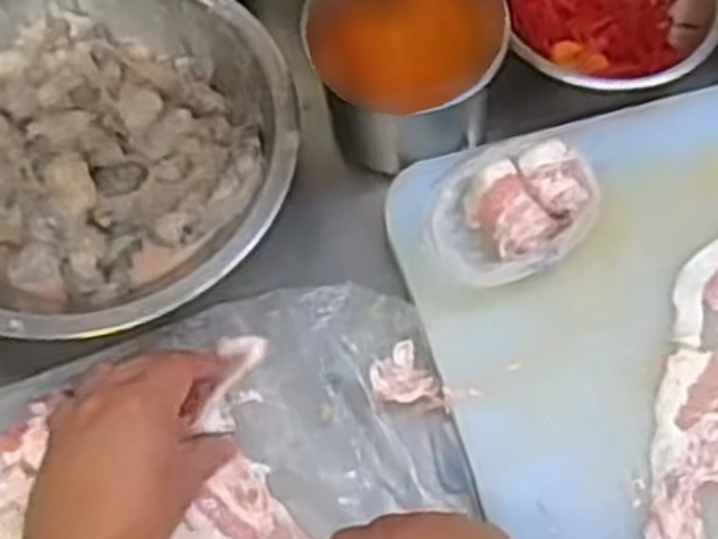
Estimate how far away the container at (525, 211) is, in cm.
62.4
